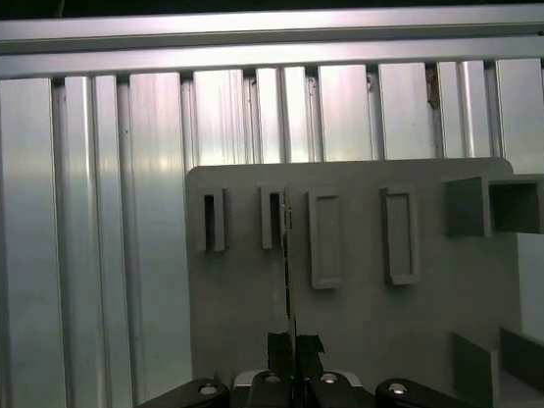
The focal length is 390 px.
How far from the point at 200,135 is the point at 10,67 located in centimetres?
12.5

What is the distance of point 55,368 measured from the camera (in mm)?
233

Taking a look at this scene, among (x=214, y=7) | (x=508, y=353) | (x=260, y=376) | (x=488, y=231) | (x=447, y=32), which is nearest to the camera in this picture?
(x=260, y=376)

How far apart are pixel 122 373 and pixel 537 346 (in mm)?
240

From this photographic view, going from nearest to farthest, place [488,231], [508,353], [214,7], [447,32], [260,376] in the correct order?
[260,376]
[488,231]
[508,353]
[447,32]
[214,7]

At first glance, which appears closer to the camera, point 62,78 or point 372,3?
point 62,78

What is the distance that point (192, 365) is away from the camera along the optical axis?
23.1 cm

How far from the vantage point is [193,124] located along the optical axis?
0.246m

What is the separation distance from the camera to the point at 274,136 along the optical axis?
0.809 feet

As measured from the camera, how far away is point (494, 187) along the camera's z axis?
23.2cm

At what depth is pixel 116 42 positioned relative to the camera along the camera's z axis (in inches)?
9.56

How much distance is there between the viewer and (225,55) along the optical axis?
0.245 meters

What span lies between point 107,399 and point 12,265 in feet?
0.331

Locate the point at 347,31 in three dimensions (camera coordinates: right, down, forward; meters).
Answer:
(0.049, -0.111, 0.250)

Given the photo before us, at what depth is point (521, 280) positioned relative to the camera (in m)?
0.252

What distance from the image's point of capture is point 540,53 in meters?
0.258

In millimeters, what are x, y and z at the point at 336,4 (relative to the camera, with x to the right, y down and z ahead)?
(179, -553, 1067)

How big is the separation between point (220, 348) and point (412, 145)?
17.4 centimetres

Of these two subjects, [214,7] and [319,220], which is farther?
[214,7]

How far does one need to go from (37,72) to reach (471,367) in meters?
0.312

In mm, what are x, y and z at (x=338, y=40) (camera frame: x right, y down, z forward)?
(44, -108, 255)

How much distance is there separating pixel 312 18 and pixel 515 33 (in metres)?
0.141

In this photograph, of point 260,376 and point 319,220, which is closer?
point 260,376
